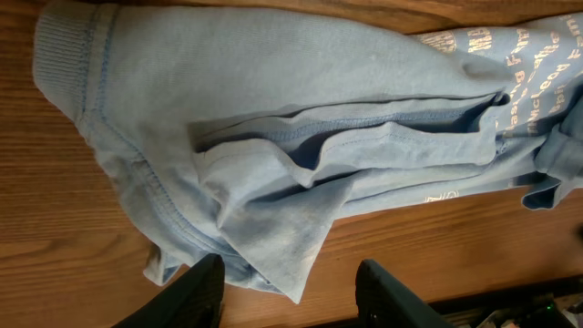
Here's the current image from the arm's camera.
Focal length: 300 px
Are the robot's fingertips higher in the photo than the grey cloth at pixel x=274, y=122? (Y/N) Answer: N
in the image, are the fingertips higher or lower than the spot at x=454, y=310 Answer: higher
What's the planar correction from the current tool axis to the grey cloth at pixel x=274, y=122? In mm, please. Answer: left: 9 mm; up: 24 mm
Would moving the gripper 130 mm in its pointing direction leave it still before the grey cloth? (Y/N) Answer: N
